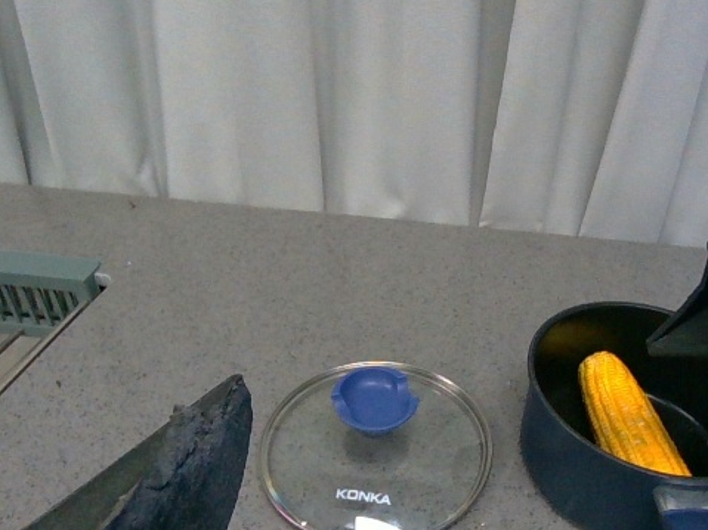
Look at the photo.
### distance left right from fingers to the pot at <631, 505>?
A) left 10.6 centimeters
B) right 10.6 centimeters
B)

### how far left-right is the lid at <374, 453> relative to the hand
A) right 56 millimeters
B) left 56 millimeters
B)

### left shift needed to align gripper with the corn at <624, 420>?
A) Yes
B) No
B)

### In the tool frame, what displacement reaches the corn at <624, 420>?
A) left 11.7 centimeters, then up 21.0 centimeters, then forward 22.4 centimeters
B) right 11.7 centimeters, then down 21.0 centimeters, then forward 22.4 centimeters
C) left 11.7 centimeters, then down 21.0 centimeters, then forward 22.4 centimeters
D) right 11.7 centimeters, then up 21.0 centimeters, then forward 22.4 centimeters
B)

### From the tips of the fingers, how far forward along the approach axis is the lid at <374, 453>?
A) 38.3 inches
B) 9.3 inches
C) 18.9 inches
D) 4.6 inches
B)

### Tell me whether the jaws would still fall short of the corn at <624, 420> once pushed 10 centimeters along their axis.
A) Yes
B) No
A)

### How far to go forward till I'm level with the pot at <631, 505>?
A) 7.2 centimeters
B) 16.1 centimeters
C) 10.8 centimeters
B)

